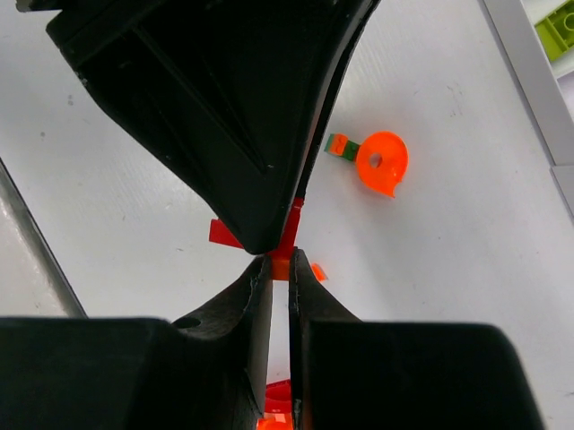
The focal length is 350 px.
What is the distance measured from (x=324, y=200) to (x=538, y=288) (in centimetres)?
20.7

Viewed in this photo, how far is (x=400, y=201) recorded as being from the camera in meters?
0.308

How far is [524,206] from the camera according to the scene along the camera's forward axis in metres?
0.305

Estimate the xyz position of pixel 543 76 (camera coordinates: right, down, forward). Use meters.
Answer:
(0.190, -0.104, 0.265)

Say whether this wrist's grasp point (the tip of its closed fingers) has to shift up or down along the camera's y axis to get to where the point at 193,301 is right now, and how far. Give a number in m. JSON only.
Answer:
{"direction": "down", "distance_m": 0.063}

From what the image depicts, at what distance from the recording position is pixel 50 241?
1.062 feet

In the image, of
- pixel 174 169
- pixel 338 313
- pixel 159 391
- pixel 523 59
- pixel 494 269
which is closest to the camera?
pixel 159 391

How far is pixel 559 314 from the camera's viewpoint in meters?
0.312

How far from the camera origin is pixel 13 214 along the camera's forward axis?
0.320 m

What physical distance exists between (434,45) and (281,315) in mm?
298

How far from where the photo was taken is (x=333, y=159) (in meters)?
0.307

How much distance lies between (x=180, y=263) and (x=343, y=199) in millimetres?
158

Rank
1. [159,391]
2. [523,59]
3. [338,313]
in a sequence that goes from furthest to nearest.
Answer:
1. [523,59]
2. [338,313]
3. [159,391]

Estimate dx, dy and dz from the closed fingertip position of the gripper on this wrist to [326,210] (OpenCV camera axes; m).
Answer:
(0.034, -0.021, 0.162)

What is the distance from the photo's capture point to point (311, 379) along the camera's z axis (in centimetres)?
3.1

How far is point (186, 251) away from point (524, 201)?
0.991 ft

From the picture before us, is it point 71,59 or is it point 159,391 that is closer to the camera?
point 159,391

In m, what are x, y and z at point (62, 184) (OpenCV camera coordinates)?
(-0.211, -0.026, 0.319)

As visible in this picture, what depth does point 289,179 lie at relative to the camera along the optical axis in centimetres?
10.5

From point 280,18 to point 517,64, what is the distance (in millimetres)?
288

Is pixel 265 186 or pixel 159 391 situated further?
pixel 265 186

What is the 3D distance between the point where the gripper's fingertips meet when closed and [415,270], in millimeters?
202

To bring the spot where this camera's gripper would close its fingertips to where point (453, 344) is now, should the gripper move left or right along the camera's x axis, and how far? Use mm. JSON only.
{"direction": "right", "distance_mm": 20}

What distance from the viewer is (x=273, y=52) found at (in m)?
0.084

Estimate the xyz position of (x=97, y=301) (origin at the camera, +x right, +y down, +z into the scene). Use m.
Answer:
(-0.184, 0.083, 0.327)

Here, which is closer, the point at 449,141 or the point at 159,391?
the point at 159,391

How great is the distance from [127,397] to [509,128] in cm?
34.7
